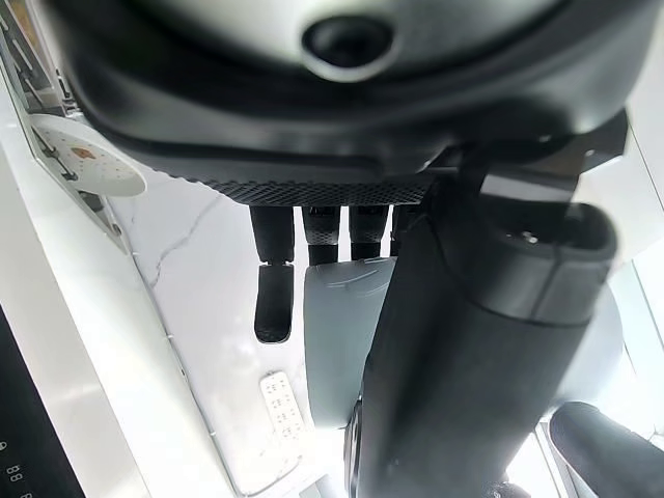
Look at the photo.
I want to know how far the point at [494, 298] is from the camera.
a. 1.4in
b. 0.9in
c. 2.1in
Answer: c.
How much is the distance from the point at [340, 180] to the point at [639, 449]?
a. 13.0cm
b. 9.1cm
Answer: a.
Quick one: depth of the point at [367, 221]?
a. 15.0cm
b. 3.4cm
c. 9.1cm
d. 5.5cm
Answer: a.
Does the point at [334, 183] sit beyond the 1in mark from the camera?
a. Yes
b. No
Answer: a.
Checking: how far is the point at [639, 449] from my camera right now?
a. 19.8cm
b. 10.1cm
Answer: b.
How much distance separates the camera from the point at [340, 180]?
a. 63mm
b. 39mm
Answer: a.
